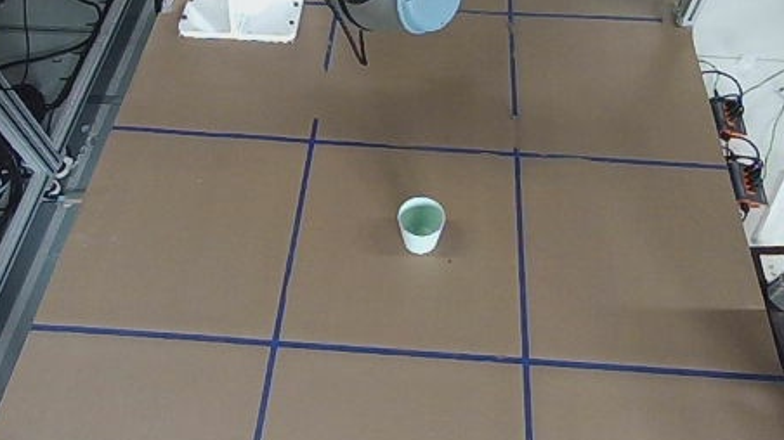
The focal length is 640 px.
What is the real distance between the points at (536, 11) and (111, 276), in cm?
104.2
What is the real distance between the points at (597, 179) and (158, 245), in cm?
80.7
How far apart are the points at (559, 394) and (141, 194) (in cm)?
80.5
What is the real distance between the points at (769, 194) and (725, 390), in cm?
48.7
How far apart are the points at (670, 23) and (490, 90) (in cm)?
46.0
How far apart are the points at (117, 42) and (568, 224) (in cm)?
206.9
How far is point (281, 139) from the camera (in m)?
1.26
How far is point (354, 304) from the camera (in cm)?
105.9
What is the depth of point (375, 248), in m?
1.12
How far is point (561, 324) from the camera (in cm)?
104.1
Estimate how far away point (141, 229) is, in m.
1.14
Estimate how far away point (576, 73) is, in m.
1.36
